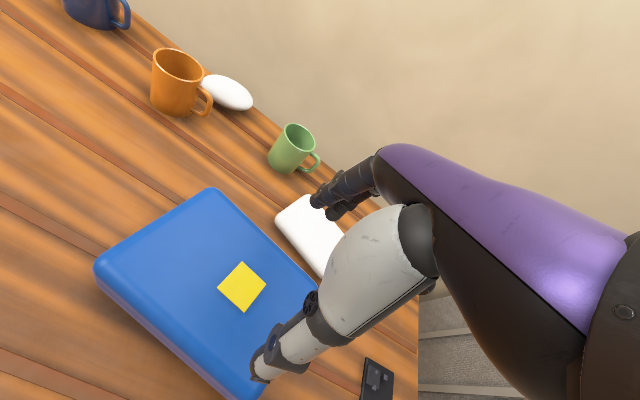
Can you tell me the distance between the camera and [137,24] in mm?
588

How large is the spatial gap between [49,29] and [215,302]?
23.71 inches

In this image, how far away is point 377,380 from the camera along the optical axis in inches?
18.72

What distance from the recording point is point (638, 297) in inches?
2.27

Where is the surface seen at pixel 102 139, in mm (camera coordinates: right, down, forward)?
(-372, -103, 421)

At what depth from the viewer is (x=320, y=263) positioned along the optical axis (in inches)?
20.14

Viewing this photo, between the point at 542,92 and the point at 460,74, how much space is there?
0.229m

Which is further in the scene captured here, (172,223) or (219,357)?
(172,223)

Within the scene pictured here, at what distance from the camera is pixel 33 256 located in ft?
1.014

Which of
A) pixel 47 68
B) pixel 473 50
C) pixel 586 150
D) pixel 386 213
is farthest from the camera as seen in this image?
pixel 586 150

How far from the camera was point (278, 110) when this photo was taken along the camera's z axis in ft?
3.215

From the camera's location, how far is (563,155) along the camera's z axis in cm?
79.3

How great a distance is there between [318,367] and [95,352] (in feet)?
1.060

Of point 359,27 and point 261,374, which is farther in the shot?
point 359,27

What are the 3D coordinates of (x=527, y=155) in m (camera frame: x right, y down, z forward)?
(0.695, -0.149, 0.824)

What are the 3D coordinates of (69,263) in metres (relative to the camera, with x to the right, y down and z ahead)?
(-0.330, 0.084, 0.324)

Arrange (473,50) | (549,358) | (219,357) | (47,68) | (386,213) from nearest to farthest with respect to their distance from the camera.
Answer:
(549,358), (386,213), (219,357), (47,68), (473,50)

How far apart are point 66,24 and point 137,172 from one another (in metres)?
0.357

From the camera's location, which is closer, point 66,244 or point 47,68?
point 66,244

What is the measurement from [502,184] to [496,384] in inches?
51.87

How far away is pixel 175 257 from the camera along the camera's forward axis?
0.317 m

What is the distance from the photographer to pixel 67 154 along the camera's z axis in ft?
1.252

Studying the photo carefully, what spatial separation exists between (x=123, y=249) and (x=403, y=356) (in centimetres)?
58.0
